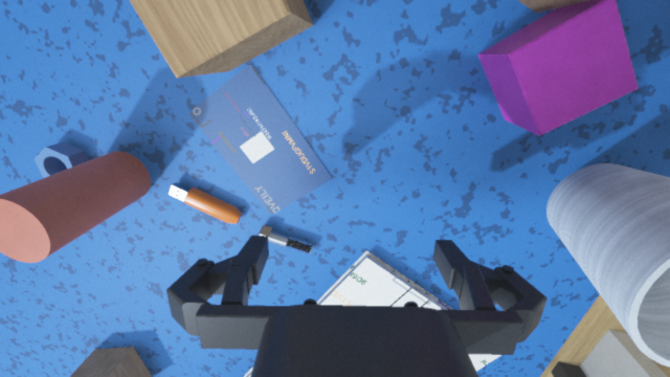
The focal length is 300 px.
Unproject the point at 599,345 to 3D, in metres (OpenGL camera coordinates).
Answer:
(1.041, -0.616, -1.201)

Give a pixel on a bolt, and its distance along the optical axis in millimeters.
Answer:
[284, 240], 216 millimeters

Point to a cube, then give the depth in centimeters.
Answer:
(560, 66), 12.9 centimeters

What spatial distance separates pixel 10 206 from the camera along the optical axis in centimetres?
14.3

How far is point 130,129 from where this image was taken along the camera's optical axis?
20.3 centimetres

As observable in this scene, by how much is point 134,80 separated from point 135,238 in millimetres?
122

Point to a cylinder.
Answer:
[68, 204]

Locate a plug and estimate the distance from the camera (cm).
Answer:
(205, 203), 20.9 cm

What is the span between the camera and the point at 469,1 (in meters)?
0.157

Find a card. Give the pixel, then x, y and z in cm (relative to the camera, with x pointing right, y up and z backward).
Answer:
(260,140), at (-4.8, 3.1, -19.7)

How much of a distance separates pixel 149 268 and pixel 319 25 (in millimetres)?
228

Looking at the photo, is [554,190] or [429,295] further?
[429,295]

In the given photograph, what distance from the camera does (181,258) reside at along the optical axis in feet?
0.799

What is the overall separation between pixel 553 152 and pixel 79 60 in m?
0.295

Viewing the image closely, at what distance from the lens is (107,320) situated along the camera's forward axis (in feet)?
0.926

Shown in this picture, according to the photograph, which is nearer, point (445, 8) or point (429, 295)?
point (445, 8)

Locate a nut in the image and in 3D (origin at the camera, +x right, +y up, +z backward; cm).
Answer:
(62, 152), at (-18.1, 2.4, -20.2)

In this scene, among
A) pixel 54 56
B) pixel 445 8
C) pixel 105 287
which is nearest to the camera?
pixel 445 8

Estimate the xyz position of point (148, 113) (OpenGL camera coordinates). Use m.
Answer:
(-0.121, 0.049, -0.198)

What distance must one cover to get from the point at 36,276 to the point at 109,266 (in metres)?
0.077

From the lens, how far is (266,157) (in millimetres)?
201

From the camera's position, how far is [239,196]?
0.216 m

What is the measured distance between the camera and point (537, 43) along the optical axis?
12.6 cm
